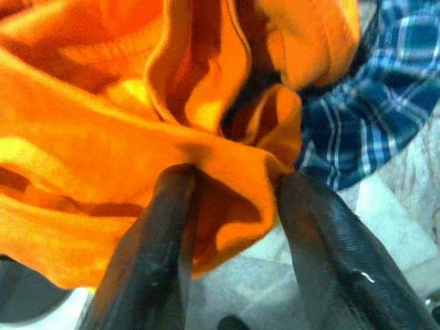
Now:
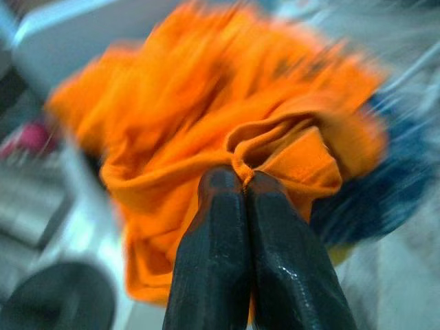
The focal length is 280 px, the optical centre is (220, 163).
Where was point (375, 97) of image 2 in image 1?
out of view
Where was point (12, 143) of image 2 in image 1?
out of view
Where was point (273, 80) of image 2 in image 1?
out of view
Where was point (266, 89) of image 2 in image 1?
out of view
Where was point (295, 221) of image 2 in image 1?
on the gripper
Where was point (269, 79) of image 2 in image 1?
out of view
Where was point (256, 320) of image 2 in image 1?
on the gripper
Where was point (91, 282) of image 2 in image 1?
hidden
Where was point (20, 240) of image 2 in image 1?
out of view
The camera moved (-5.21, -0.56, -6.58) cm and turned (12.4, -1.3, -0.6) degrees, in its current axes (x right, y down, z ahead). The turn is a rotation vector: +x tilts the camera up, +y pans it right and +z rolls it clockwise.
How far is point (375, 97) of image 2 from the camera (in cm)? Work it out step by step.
Same point in image 1: out of view, so can't triangulate
Depth by eye: about 19.4 cm
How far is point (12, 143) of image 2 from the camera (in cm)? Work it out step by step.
Same point in image 1: out of view, so can't triangulate
Depth by eye: about 101.4 cm
